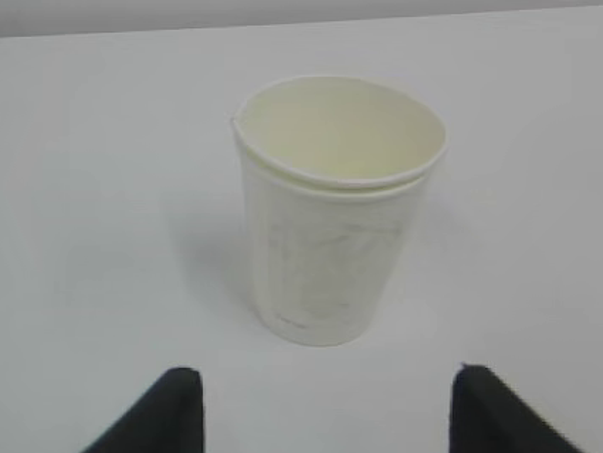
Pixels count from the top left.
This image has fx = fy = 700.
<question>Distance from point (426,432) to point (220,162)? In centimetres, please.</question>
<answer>approx. 18.3 centimetres</answer>
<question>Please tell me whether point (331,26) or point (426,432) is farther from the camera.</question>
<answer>point (331,26)</answer>
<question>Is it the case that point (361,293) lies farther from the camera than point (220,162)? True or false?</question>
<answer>false</answer>
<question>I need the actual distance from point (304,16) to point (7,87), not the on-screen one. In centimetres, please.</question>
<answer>approx. 22.5 centimetres</answer>
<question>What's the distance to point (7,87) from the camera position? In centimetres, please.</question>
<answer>approx. 40.7 centimetres</answer>
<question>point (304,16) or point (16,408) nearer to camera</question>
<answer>point (16,408)</answer>
